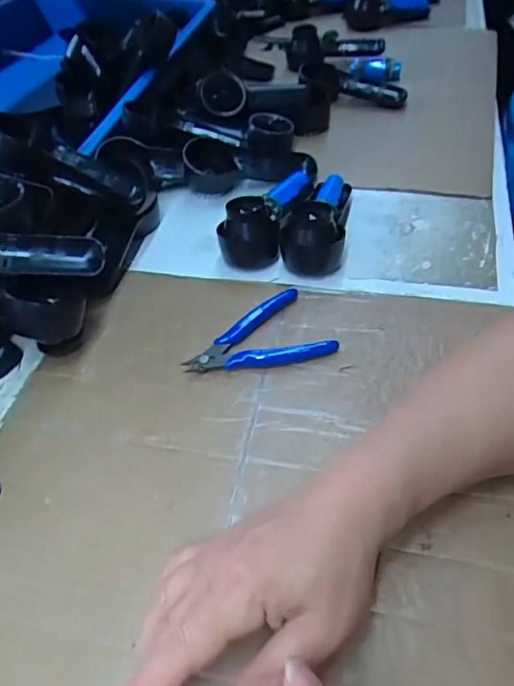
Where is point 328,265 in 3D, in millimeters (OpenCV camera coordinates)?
(68, -73, 490)

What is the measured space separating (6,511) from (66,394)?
0.101 m

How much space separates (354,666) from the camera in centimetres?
28.1

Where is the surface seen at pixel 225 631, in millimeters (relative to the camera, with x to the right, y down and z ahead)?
(-15, 134, 242)

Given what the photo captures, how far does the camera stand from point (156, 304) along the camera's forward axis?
48.6cm

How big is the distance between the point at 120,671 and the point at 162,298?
0.304 meters

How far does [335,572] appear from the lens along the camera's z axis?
10.02 inches

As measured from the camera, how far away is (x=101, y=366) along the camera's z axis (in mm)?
438

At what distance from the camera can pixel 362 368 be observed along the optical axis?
0.416 meters

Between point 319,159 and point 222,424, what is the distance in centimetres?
48.3

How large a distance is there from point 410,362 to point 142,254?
286 mm

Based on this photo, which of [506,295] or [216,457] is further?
[506,295]

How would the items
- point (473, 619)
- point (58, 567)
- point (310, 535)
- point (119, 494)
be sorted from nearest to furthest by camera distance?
point (310, 535), point (473, 619), point (58, 567), point (119, 494)

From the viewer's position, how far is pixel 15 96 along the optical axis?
98.0 centimetres

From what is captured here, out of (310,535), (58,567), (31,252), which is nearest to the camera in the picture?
(310,535)

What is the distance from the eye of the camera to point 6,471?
0.378m

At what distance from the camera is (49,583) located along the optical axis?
0.321m

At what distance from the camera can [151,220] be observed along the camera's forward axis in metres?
0.547

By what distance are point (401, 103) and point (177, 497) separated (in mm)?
635

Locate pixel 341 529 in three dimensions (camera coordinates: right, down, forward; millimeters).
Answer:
(44, 96, 267)

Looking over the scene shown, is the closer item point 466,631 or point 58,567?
point 466,631

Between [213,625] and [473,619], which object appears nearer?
[213,625]

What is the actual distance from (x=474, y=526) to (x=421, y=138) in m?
0.690
